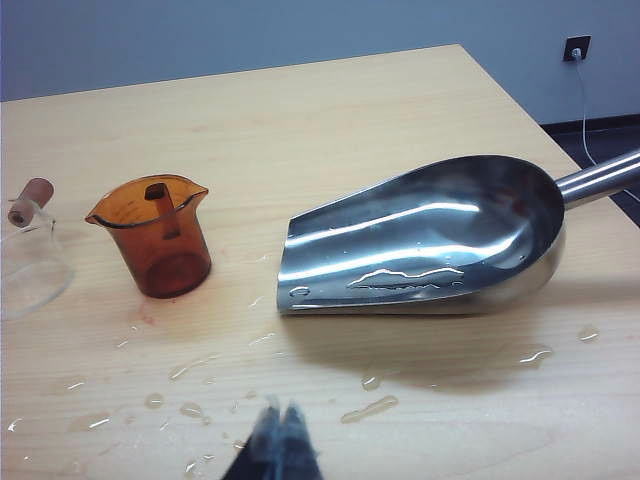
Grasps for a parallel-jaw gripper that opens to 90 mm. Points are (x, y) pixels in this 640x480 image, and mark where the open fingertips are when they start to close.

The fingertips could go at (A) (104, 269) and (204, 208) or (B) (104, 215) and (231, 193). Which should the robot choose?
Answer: A

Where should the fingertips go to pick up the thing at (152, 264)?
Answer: [[88, 265], [228, 213]]

